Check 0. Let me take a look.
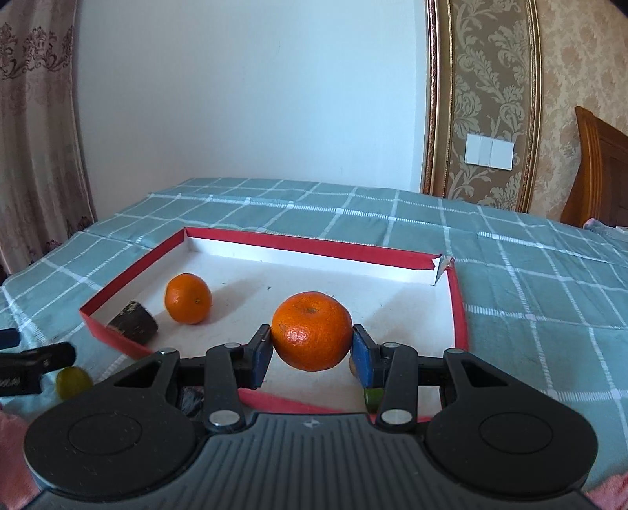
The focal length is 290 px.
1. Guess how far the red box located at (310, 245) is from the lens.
The range from the camera to the red box located at (310, 245) is 320 millimetres.
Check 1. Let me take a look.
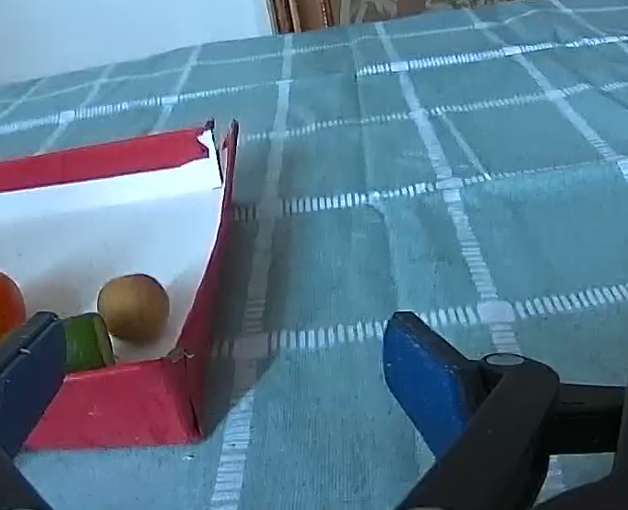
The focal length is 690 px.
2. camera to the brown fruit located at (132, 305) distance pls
The scene depth at the brown fruit located at (132, 305) is 238 millimetres.
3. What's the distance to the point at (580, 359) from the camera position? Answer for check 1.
The camera is separated from the point at (580, 359) by 212 millimetres.
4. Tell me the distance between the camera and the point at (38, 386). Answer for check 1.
Looking through the camera, the point at (38, 386) is about 115 millimetres away.
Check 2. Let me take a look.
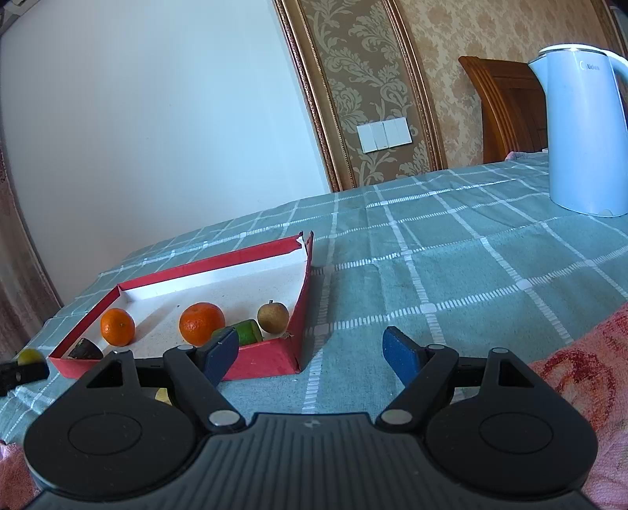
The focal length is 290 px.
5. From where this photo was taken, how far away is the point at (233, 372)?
The depth of the point at (233, 372) is 198 millimetres.
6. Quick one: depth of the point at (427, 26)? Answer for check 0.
From where the picture was taken, the point at (427, 26) is about 549 millimetres away.
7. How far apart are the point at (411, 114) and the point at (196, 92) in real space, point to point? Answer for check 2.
The distance from the point at (411, 114) to the point at (196, 92) is 699 millimetres.
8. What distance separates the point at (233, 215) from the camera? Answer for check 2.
Along the camera's viewing axis, the point at (233, 215) is 945 millimetres out.
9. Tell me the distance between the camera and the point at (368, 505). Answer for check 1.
The camera sees the point at (368, 505) at a depth of 176 millimetres.
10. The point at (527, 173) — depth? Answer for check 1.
The distance from the camera to the point at (527, 173) is 328 millimetres.
